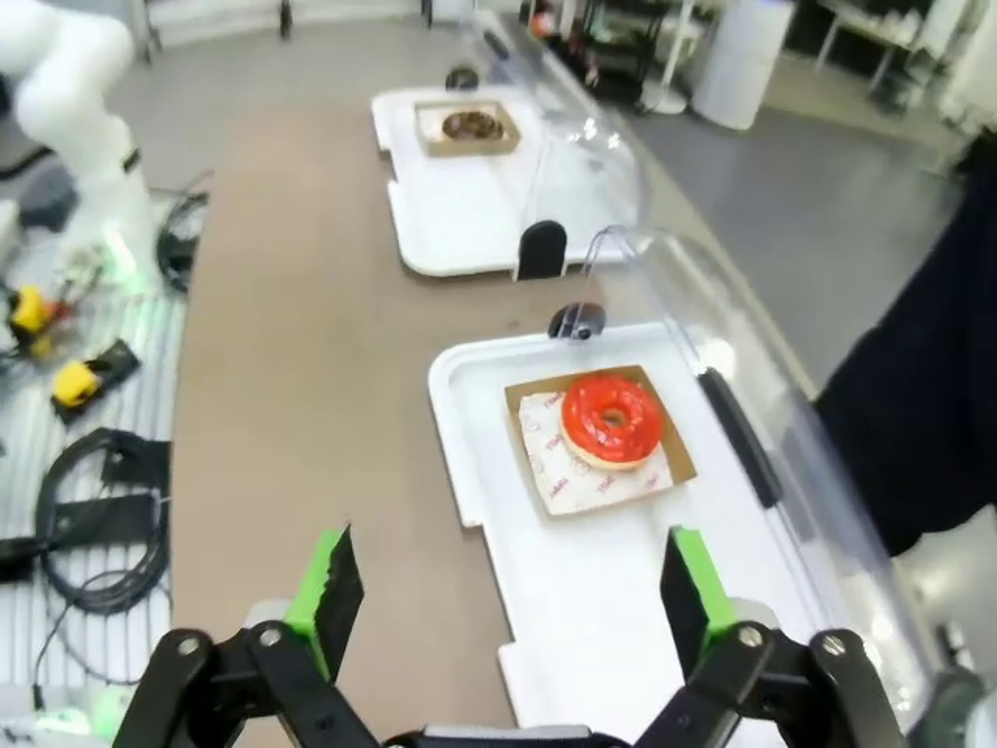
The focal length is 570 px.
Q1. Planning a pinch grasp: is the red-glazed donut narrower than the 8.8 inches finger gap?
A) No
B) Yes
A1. B) Yes

